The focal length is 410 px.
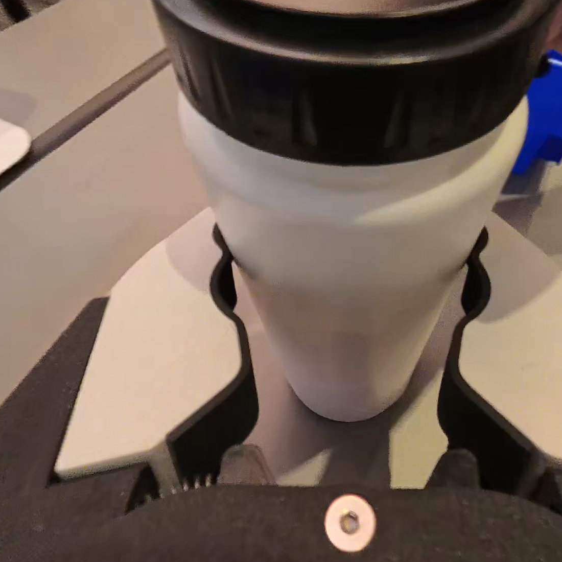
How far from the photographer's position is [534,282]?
86mm

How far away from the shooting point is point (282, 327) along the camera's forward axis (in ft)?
0.393

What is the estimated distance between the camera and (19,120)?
372 mm

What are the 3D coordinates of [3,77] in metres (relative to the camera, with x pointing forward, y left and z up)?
(0.406, 0.244, 0.187)

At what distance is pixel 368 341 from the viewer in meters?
0.114

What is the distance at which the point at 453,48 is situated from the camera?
0.142ft

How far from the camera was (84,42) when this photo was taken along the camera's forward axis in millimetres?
429

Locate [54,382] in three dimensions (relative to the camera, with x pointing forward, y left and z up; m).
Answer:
(0.080, 0.037, -0.016)

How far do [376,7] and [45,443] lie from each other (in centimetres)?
7.6

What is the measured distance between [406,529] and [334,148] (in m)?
0.048

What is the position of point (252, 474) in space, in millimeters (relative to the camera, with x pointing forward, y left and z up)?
(62, 3, -26)

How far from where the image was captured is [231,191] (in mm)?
72

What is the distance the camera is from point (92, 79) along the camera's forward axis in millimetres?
396

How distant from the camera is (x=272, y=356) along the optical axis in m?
0.247
